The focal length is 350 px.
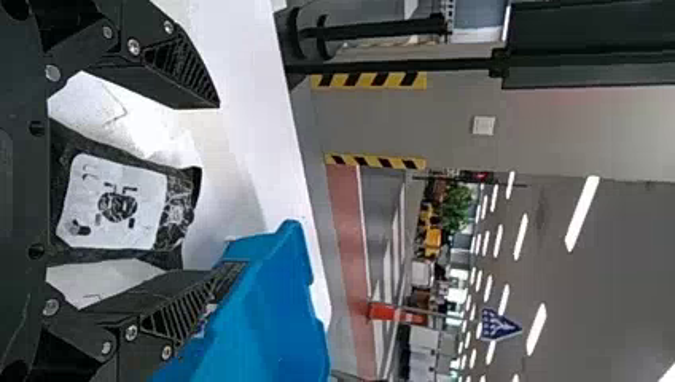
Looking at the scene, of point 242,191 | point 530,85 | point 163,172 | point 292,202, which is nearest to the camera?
point 163,172

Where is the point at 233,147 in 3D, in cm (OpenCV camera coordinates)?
(-11.8, -4.8, 38.9)

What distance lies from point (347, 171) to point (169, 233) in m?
3.139

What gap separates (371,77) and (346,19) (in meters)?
1.088

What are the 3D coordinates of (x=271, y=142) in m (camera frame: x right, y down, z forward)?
(-0.090, -0.064, 0.470)

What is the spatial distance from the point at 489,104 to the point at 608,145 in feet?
2.456

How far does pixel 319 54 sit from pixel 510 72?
1.538 metres

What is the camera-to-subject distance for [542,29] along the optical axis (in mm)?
1289

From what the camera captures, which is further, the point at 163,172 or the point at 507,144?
the point at 507,144

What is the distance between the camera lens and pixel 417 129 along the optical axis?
2361 millimetres

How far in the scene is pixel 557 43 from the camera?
127.7 cm

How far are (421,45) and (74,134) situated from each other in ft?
9.358

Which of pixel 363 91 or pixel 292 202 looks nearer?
pixel 292 202

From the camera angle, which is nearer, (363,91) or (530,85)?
(530,85)

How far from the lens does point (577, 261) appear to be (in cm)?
432.9

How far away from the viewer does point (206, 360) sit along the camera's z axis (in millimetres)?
260

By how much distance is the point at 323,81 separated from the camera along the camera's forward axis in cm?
237.7

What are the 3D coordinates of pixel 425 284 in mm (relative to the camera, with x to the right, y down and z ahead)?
(2207, 2374, 8637)

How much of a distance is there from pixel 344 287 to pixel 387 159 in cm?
171.5

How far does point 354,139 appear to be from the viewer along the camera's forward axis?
253.3 centimetres

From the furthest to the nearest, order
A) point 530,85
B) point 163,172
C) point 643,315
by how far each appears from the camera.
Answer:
point 643,315 > point 530,85 > point 163,172

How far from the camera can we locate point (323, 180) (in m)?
2.805

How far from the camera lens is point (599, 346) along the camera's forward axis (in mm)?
3639
